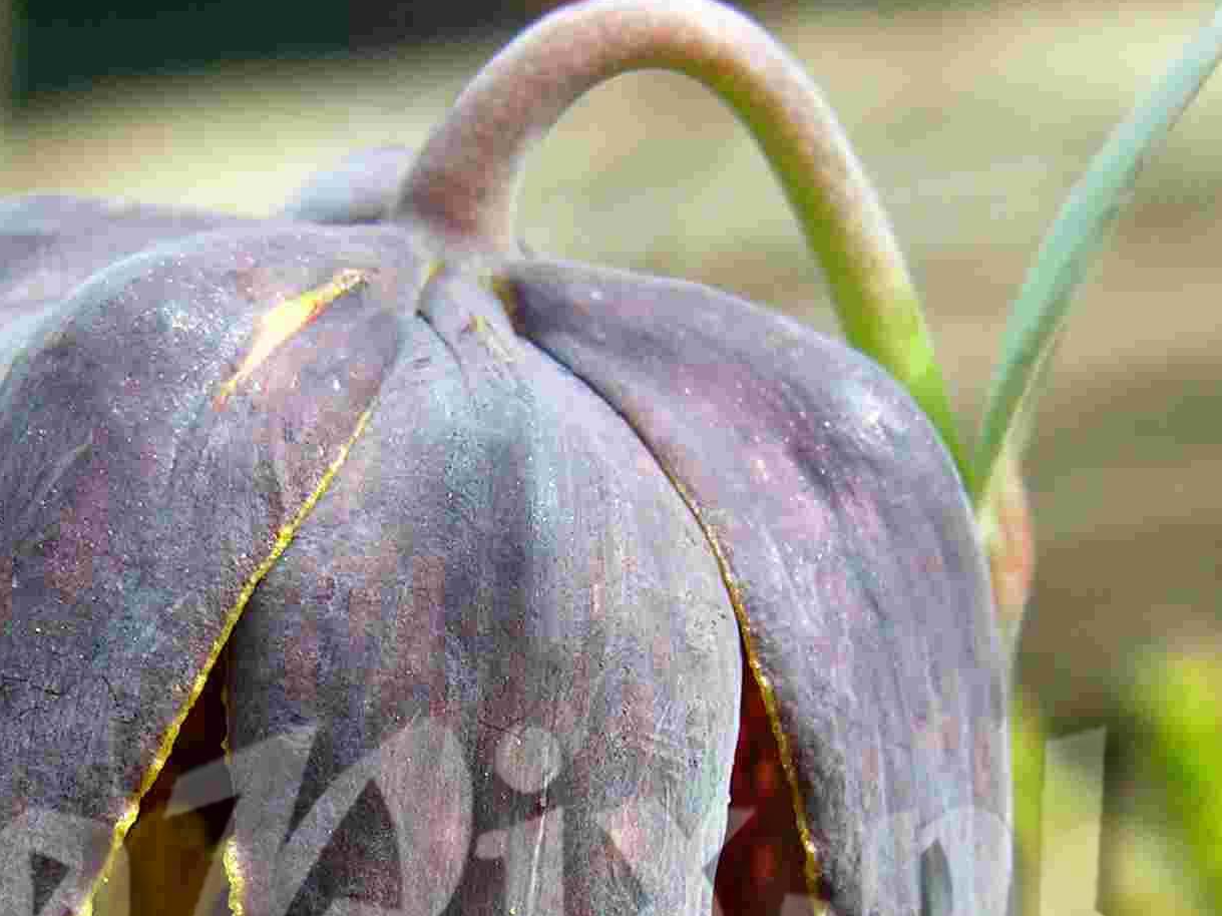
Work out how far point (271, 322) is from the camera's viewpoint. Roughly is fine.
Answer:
about 10 cm
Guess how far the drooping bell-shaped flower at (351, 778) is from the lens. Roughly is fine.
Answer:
about 10 cm
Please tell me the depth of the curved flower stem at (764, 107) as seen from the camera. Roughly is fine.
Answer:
about 11 cm
